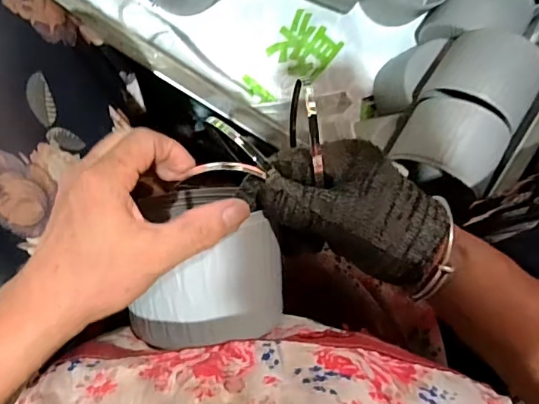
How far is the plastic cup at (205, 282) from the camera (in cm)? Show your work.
Edge pixels: (206, 188), (206, 346)
Real size ≈ 10.6 cm
Apparent size = 346 - 188 = 158 px
Focal length ≈ 490 px
Distance from the camera = focal length · real size / apparent size = 490 · 10.6 / 158 = 32.9 cm
